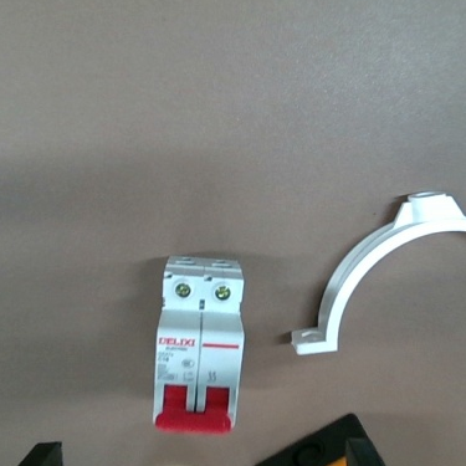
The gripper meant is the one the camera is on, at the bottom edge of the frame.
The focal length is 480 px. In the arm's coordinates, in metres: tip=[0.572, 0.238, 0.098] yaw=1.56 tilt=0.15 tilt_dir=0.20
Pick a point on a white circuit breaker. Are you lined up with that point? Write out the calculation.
White circuit breaker: at (201, 333)
Going straight down, the gripper lands at: (206, 394)
Offset right in the image ~ -0.001 m
Offset up in the image ~ 0.027 m
Image right, in the arm's axes = (cos(yaw), sin(yaw)) = (cos(1.56), sin(1.56)) = (0.011, 1.000)
Image up, in the arm's axes = (-sin(yaw), cos(yaw)) = (-1.000, 0.011)
Move = offset right * image right + offset up * image up = -0.001 * (0.011, 1.000) + 0.027 * (-1.000, 0.011) = (-0.027, -0.001) m
Target = tip + move = (0.572, 0.238) + (-0.027, -0.001) = (0.545, 0.237) m
Length of the move = sqrt((-0.027)**2 + (-0.001)**2) = 0.027 m
Lined up (within 0.02 m)? 0.027 >= 0.02, so no
